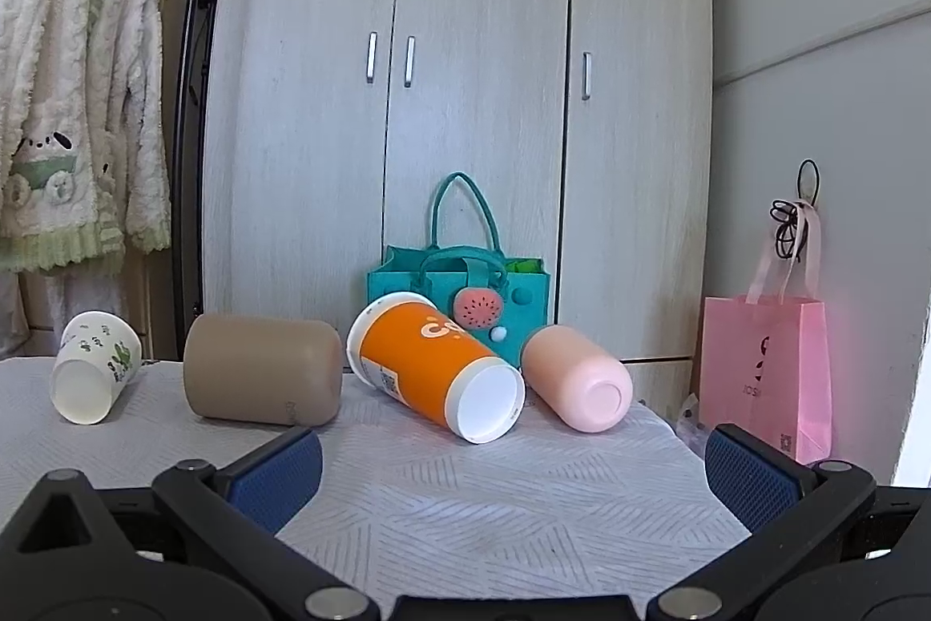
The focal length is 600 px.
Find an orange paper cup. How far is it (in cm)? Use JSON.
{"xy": [408, 351], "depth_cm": 42.5}
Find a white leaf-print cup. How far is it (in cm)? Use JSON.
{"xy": [101, 351], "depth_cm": 35.8}
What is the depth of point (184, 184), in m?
1.011
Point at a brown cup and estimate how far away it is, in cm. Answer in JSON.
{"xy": [247, 368], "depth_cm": 37.0}
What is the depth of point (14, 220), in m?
0.619
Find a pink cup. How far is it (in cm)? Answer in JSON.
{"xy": [568, 368], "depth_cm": 42.8}
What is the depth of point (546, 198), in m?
1.176
